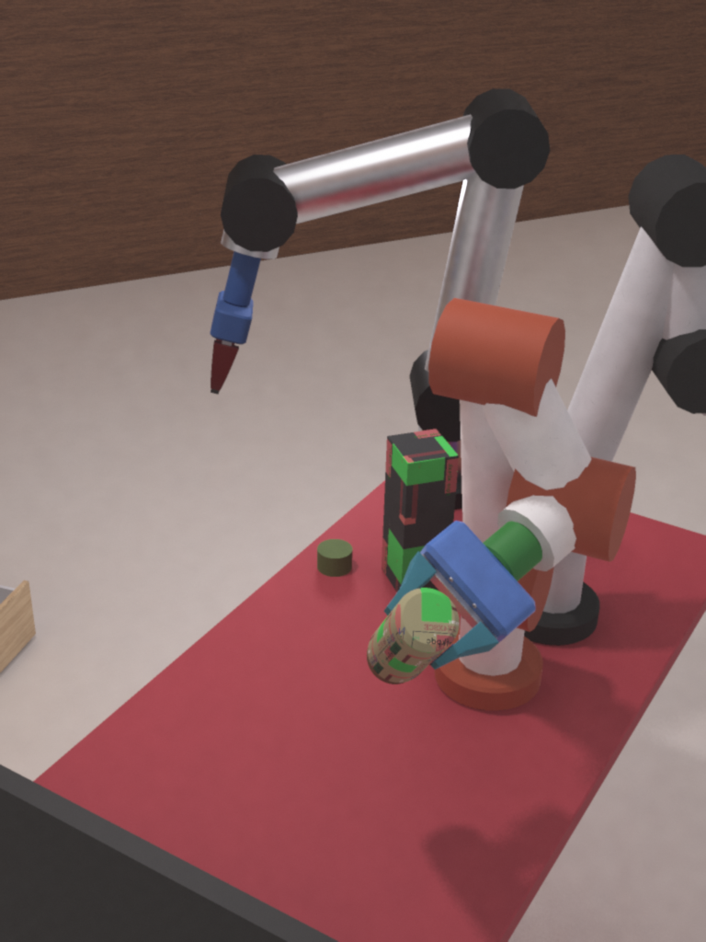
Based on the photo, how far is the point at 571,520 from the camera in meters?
1.226

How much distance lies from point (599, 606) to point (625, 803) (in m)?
0.804

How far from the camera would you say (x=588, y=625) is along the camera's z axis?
5.219 ft

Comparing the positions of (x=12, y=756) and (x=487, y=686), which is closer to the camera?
(x=487, y=686)

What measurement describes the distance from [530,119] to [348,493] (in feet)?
5.611

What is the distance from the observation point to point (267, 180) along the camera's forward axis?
1663 millimetres

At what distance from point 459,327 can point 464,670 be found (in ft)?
1.578

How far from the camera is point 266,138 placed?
4433 mm

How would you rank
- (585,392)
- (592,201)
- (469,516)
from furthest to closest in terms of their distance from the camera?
(592,201) → (585,392) → (469,516)

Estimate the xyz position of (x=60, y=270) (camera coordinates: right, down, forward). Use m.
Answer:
(-1.031, -0.704, 4.311)

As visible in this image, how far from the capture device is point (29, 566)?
9.447 ft

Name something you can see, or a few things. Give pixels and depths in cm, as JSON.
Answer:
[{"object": "jar", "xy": [413, 636], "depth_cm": 110.6}, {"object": "cylinder", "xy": [335, 557], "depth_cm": 169.9}]

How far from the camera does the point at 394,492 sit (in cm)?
163.0

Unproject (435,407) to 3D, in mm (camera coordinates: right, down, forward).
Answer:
(120, -92, 1793)

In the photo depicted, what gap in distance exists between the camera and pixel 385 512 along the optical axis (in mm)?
1680

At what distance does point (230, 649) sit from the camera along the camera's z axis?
1.570 metres

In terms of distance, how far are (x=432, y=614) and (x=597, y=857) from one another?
1225 mm

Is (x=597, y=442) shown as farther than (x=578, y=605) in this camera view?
No
